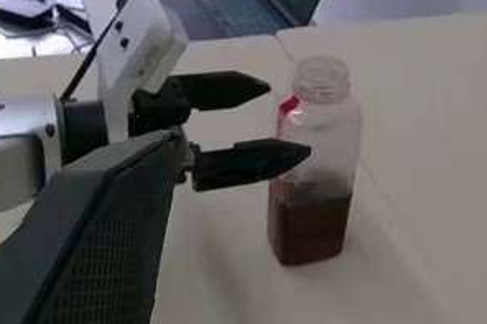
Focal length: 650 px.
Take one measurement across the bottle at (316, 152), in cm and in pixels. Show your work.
Actual size ≈ 16.3 cm
Edges: (303, 264), (328, 57)
Size in the image = sqrt((328 - 303)^2 + (264 - 57)^2) = 209 px
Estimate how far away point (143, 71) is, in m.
0.363
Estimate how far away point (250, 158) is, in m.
0.417
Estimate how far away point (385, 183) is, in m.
0.600
